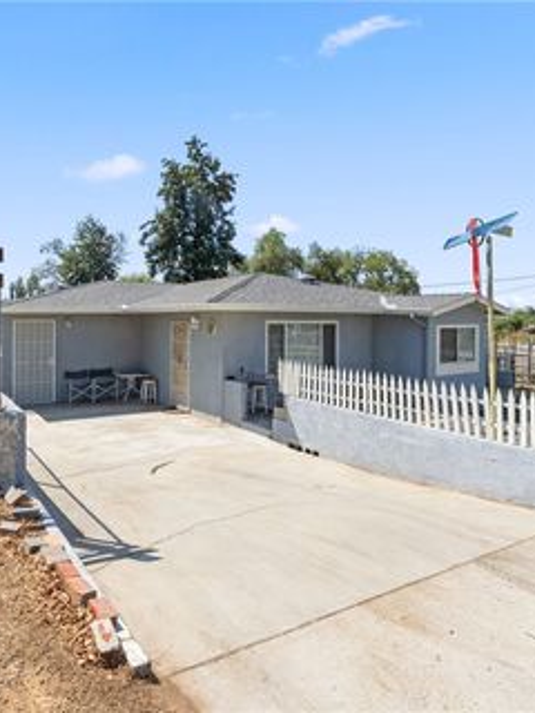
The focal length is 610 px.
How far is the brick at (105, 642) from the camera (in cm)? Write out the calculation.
Edges: (101, 619), (112, 661)
True span: about 26.0 cm
Span in pixels = sqrt((112 - 101)^2 + (661 - 619)^2) = 43 px
Depth = focal length * true span / span in pixels = 610 * 26.0 / 43 = 368.8 cm
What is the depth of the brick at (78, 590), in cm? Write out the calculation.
Edges: (62, 579), (87, 602)
True span: about 22.2 cm
Span in pixels = sqrt((87 - 62)^2 + (602 - 579)^2) = 34 px
Depth = focal length * true span / span in pixels = 610 * 22.2 / 34 = 398.3 cm
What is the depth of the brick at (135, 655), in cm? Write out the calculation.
Edges: (131, 638), (143, 678)
True span: about 24.5 cm
Span in pixels = sqrt((143 - 131)^2 + (678 - 638)^2) = 42 px
Depth = focal length * true span / span in pixels = 610 * 24.5 / 42 = 355.8 cm
